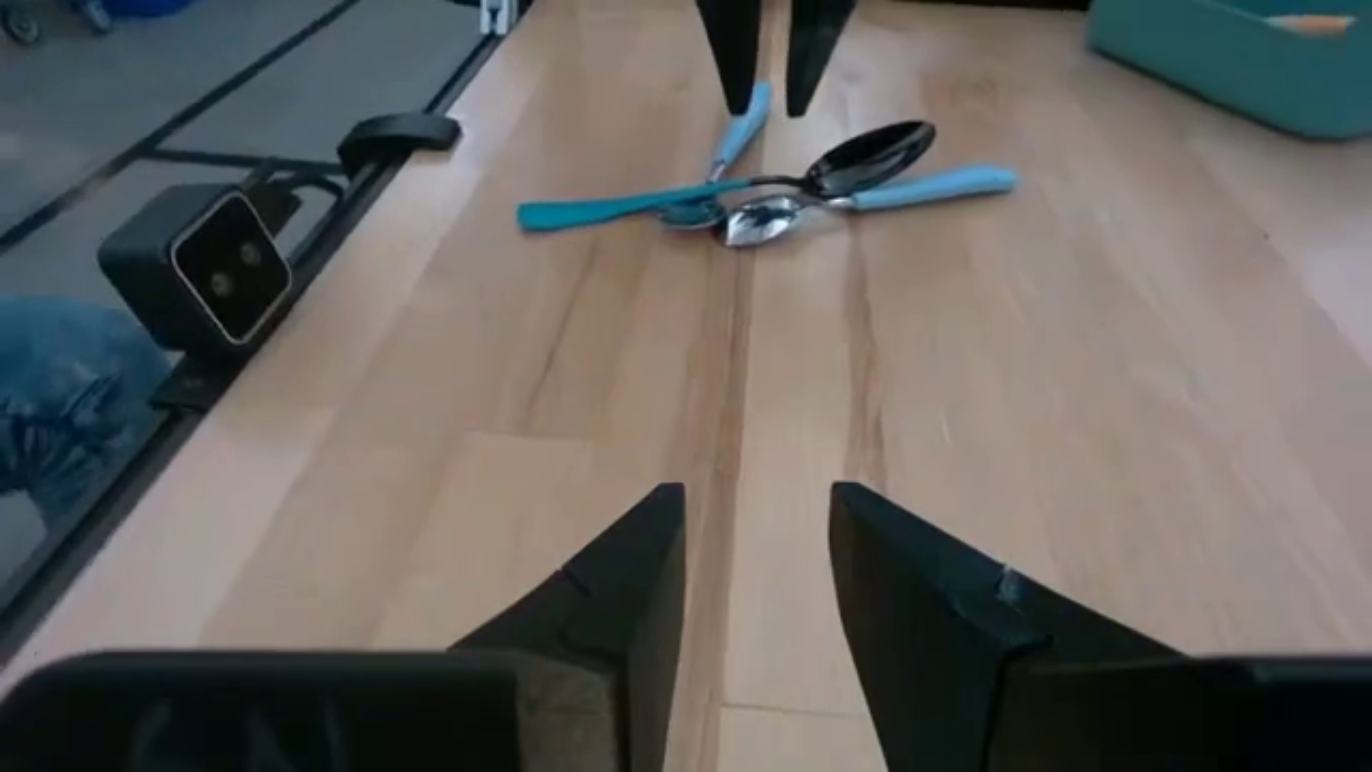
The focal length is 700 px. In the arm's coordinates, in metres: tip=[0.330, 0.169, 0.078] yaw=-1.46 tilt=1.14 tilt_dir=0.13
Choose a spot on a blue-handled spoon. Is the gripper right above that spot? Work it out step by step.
Blue-handled spoon: pixel (689, 215)
Where the gripper would land: (747, 710)
Gap right in the picture ≈ -0.016 m
Gap up in the picture ≈ 0.211 m
Picture right, in the arm's axes = (cos(yaw), sin(yaw)) = (cos(-1.46), sin(-1.46)) = (0.111, -0.994)
Picture up, in the arm's axes = (-sin(yaw), cos(yaw)) = (0.994, 0.111)
Move = gap right × picture right + gap up × picture up = -0.016 × (0.111, -0.994) + 0.211 × (0.994, 0.111) = (0.208, 0.039) m
Goal = tip + move = (0.330, 0.169) + (0.208, 0.039) = (0.538, 0.208) m
Length of the move = √(0.208² + 0.039²) = 0.212 m
Lined up (within 0.02 m)? 0.212 ≥ 0.02, so no
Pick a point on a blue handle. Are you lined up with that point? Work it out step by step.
Blue handle: pixel (974, 181)
Where the gripper would land: (747, 710)
Gap right in the picture ≈ 0.121 m
Gap up in the picture ≈ 0.241 m
Picture right, in the arm's axes = (cos(yaw), sin(yaw)) = (cos(-1.46), sin(-1.46)) = (0.111, -0.994)
Picture up, in the arm's axes = (-sin(yaw), cos(yaw)) = (0.994, 0.111)
Move = gap right × picture right + gap up × picture up = 0.121 × (0.111, -0.994) + 0.241 × (0.994, 0.111) = (0.253, -0.094) m
Goal = tip + move = (0.330, 0.169) + (0.253, -0.094) = (0.583, 0.075) m
Length of the move = √(0.253² + (-0.094)²) = 0.270 m
Lined up (within 0.02 m)? 0.270 ≥ 0.02, so no
